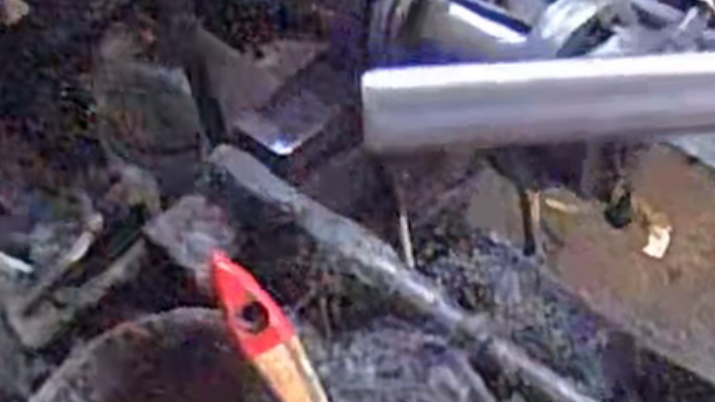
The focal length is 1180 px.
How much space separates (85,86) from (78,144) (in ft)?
0.129

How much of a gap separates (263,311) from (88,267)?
0.155 metres

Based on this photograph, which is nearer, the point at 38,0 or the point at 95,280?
the point at 95,280

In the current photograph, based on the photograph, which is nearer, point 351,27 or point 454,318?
point 454,318

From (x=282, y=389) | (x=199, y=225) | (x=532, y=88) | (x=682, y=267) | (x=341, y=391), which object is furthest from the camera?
(x=682, y=267)

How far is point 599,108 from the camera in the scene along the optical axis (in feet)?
0.866

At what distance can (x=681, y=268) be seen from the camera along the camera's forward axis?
51.12 inches

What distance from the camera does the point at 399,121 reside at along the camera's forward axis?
269 millimetres

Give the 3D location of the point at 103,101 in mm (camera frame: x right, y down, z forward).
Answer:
(-152, -59, 745)

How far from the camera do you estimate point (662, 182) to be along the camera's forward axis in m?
1.304

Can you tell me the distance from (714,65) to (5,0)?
0.554 m

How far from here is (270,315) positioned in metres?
0.441

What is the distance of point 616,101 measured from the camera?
26.3 cm

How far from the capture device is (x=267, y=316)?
43.8 centimetres

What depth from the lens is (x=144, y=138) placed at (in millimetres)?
745

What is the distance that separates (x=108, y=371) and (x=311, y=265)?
0.098m

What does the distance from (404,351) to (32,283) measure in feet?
0.636

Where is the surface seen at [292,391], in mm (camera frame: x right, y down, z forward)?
(-24, 70, 437)

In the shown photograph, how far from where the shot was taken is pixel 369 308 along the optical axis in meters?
0.489

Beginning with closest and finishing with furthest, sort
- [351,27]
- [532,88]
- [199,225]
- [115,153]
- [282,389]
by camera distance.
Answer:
[532,88] < [282,389] < [199,225] < [351,27] < [115,153]

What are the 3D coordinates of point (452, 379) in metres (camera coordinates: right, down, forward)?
(0.037, 0.070, 0.458)

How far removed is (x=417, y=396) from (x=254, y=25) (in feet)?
0.997
